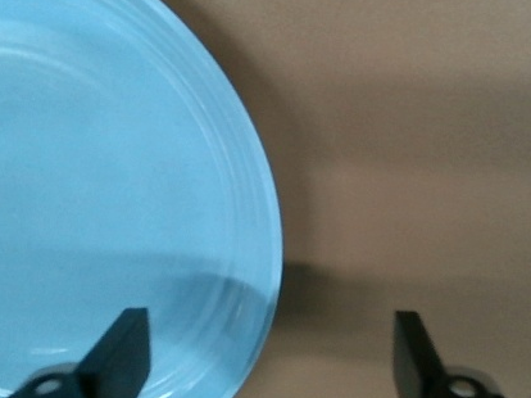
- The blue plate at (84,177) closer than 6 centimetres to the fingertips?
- Nope
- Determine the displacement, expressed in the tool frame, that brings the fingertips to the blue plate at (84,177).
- Left: 6.6 centimetres, up: 4.9 centimetres, forward: 1.3 centimetres
